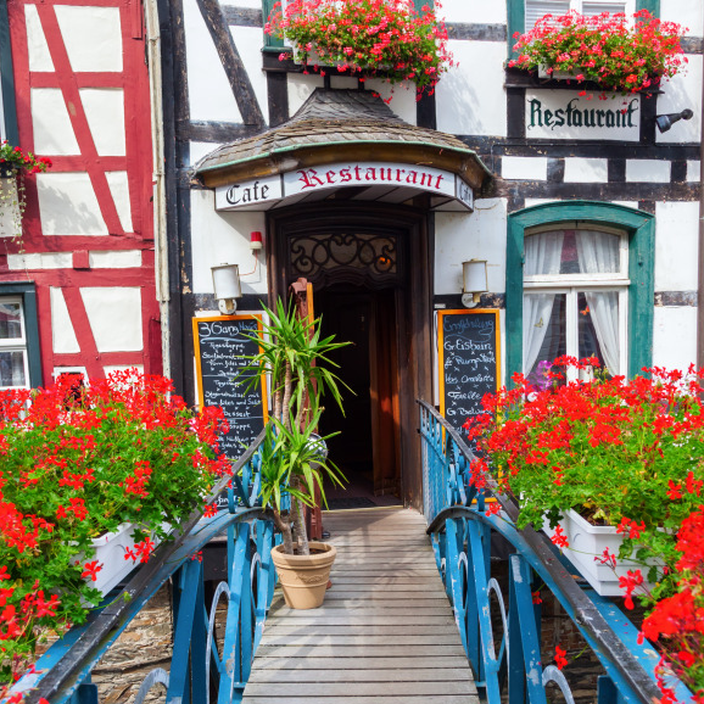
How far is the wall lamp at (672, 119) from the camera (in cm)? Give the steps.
Edge pixels: (655, 122), (693, 115)
Physical span ~ 33.8 cm
Span in pixels = sqrt((693 - 655)**2 + (122 - 115)**2) = 39 px
Focal length ~ 700 px
Depth = focal length * physical span / span in pixels = 700 * 33.8 / 39 = 606.7 cm
